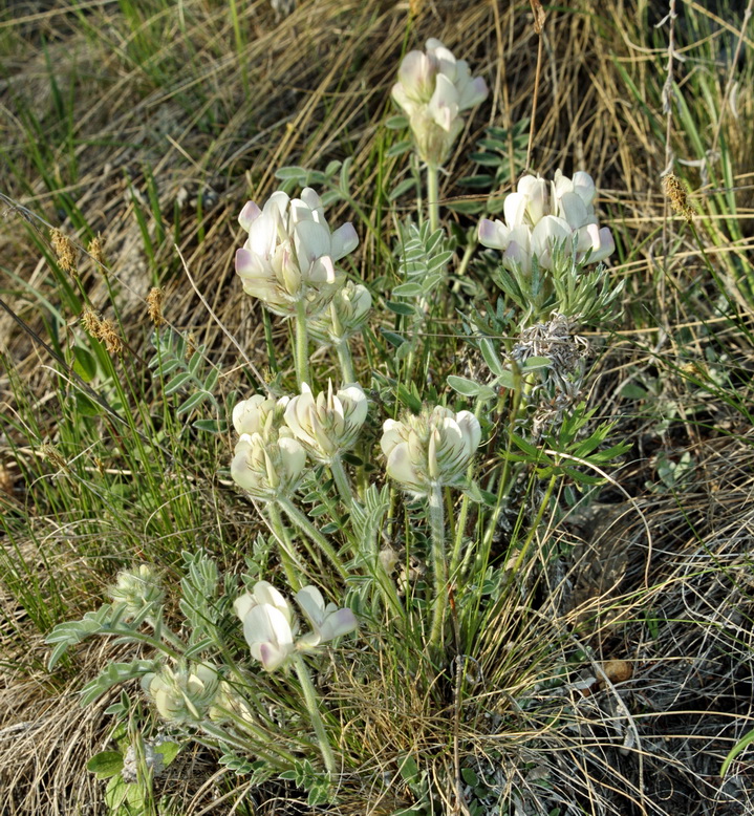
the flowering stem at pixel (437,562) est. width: 4 millimetres.
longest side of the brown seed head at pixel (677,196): 19 millimetres.
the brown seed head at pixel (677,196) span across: 8 millimetres.
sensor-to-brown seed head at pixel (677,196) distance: 521 millimetres.
